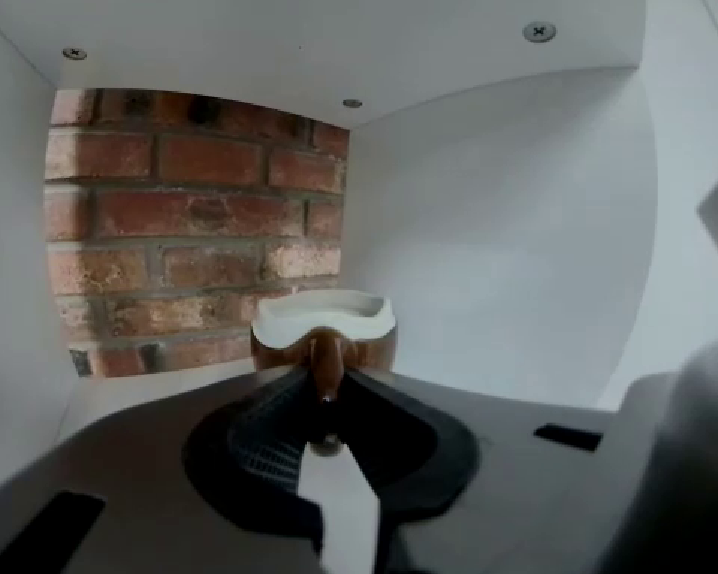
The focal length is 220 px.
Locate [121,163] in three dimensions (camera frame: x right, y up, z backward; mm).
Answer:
(-225, 112, -125)

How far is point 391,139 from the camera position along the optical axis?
6.39 inches

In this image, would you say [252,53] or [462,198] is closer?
[252,53]

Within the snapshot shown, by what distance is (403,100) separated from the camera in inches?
5.05

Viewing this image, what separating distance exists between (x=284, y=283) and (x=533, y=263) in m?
0.264

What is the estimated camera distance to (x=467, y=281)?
13.9 cm

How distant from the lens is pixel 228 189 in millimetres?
205

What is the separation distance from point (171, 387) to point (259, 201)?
21.3cm

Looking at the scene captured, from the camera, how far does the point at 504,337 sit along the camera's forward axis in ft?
0.410

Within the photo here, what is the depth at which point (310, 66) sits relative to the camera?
0.299 ft

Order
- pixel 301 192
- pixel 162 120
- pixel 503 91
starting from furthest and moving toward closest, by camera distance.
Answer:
pixel 301 192
pixel 162 120
pixel 503 91

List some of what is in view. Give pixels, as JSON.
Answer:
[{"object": "brown cup", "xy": [323, 322]}]

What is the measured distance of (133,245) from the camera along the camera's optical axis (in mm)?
160

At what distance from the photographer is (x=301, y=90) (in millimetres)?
118

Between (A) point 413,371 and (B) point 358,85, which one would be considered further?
(A) point 413,371

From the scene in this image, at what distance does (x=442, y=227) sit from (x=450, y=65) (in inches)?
3.83

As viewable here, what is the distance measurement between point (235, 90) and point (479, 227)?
0.190 m

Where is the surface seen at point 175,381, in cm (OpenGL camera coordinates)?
(-15.3, -8.9, -15.3)
